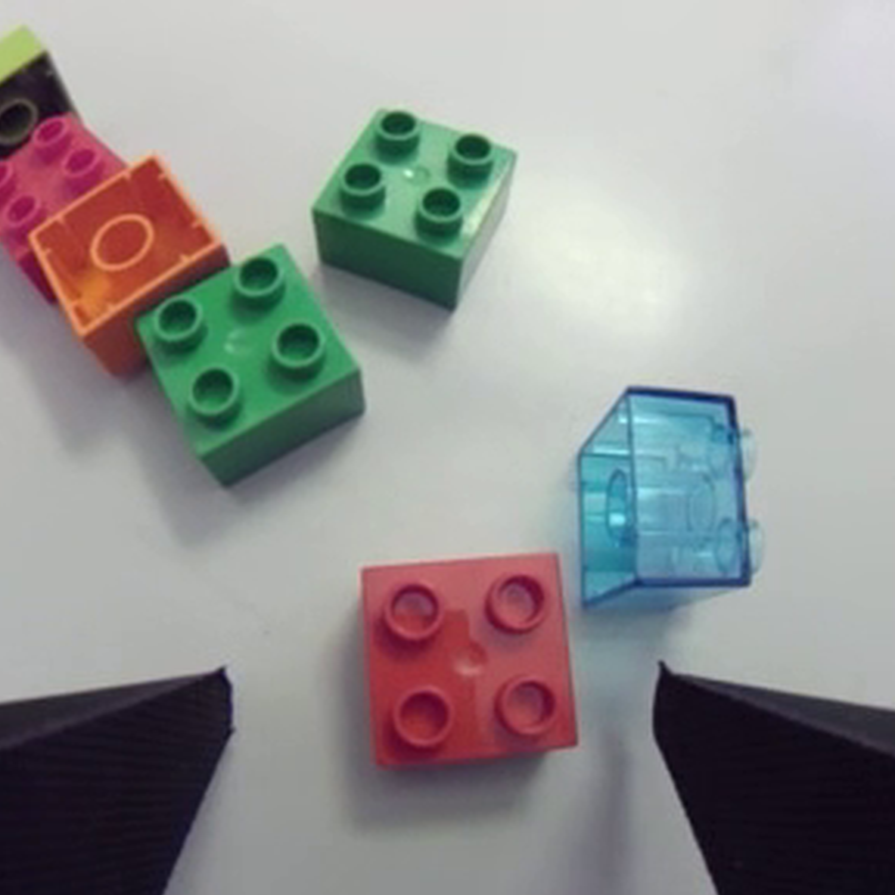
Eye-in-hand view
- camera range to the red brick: 11 centimeters
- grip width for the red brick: 3 centimeters
